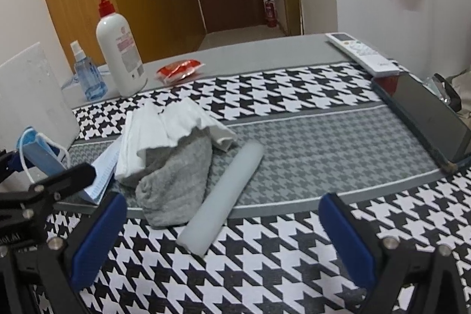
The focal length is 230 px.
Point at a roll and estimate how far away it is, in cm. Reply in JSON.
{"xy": [222, 199], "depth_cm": 16.2}
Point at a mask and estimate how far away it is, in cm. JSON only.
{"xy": [38, 150], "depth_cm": 14.0}
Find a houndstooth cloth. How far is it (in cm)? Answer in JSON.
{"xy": [259, 304], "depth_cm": 10.4}
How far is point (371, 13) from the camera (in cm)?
97.0
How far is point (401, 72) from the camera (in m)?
0.245
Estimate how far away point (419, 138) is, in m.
0.162
